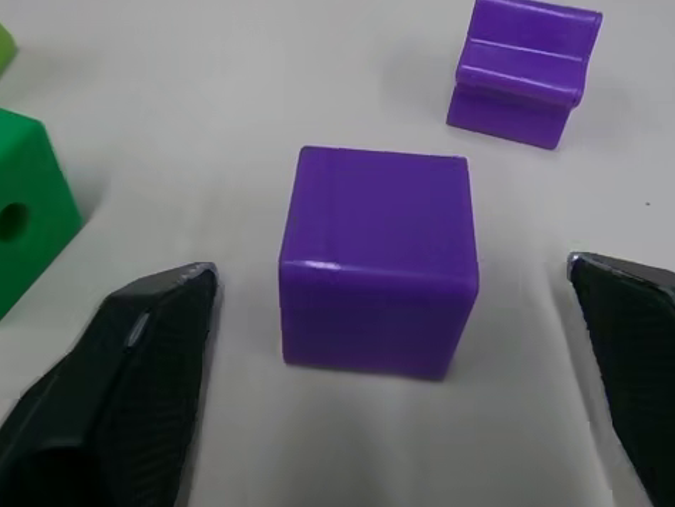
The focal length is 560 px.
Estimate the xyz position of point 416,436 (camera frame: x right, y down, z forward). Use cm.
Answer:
(1.3, 3.0, 9.1)

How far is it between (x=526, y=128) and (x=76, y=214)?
104mm

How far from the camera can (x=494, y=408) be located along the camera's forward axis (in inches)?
3.71

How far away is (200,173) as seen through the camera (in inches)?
4.95

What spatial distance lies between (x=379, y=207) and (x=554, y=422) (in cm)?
4.6

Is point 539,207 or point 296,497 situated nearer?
point 296,497

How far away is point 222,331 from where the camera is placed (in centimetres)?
10.1

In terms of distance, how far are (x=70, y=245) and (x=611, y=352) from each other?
0.102 meters

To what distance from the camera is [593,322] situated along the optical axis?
9.6 centimetres

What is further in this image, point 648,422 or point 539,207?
point 539,207

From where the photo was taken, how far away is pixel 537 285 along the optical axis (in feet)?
0.362

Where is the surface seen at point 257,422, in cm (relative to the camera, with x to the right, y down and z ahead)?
(-1.3, 2.7, 9.1)

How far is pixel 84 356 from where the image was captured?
0.068 meters

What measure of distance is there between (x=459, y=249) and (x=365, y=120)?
0.071 metres

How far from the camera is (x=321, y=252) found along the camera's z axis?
80mm

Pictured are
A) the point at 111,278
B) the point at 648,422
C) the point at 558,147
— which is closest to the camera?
the point at 648,422

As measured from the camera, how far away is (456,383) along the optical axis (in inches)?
3.81

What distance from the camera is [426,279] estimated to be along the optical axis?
0.078m

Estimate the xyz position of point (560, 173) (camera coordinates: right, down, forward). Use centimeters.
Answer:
(5.4, -1.9, 13.4)

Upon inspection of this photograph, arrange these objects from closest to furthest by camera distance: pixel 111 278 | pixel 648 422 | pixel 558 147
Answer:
pixel 648 422 < pixel 111 278 < pixel 558 147

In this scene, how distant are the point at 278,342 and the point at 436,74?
95mm

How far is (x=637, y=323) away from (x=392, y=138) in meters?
0.075
